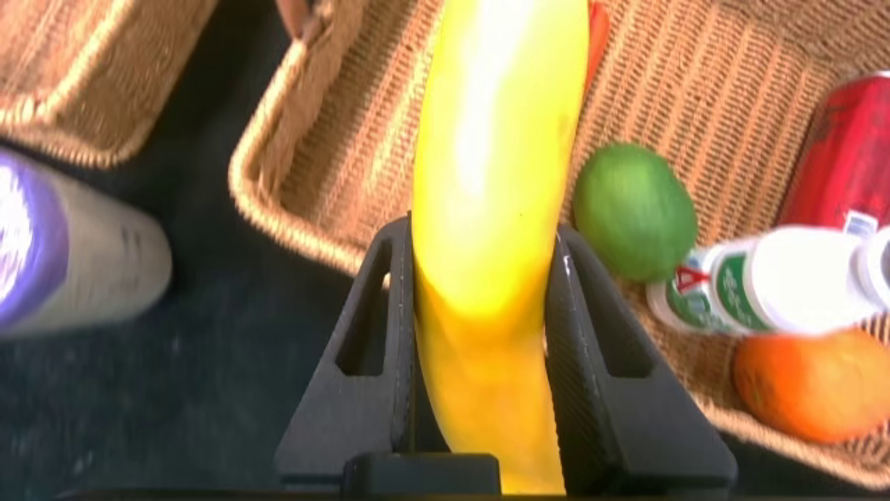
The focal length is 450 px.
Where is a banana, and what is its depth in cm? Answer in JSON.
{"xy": [494, 181], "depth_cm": 8.9}
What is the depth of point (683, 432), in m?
0.07
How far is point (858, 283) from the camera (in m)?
0.18
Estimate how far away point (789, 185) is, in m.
0.34
